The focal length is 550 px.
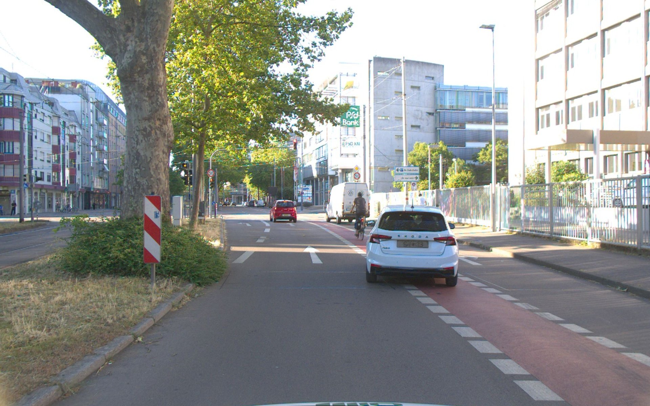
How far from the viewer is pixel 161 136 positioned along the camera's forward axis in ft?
36.4

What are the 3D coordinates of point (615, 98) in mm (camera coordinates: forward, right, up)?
(44312, 23112, 7849)

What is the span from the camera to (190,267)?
9431 mm

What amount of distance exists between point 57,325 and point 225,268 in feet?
17.1

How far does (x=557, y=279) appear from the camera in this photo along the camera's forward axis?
36.9 ft

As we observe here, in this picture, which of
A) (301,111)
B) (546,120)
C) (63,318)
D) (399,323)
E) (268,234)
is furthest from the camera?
(546,120)

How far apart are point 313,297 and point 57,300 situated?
3.64 meters

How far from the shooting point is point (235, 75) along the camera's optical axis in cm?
1716

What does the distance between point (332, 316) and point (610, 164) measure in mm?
44730

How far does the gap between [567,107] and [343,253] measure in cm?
4136

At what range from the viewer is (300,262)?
1331 cm

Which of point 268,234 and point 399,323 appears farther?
point 268,234

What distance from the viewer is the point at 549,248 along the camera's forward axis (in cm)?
1626

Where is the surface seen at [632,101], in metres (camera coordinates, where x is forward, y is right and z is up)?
(45.96, 25.41, 7.89)

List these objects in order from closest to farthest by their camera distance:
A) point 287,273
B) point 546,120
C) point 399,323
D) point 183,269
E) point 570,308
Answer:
1. point 399,323
2. point 570,308
3. point 183,269
4. point 287,273
5. point 546,120

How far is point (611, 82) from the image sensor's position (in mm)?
44105

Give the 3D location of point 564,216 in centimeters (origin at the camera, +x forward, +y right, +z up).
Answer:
(1849, 793, -53)

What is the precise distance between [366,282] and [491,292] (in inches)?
88.5

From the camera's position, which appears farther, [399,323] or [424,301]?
[424,301]

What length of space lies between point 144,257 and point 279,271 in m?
3.21

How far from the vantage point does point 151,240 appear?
840 cm

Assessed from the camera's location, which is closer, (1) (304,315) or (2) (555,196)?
(1) (304,315)

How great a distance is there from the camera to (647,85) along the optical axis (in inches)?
1604
